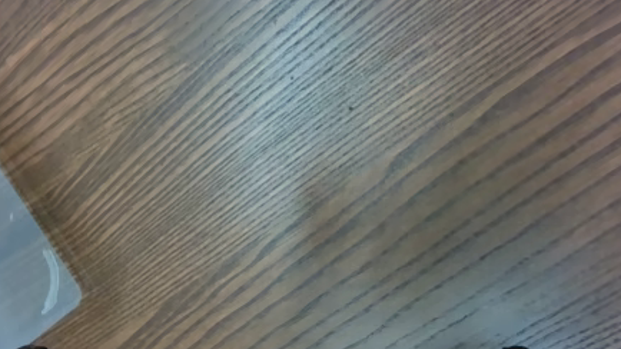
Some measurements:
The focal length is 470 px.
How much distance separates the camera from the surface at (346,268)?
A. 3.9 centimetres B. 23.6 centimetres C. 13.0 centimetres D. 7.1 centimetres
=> B
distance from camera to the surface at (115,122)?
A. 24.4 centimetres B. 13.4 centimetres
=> A
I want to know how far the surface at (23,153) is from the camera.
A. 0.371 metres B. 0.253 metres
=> B
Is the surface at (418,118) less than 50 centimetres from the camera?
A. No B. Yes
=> B
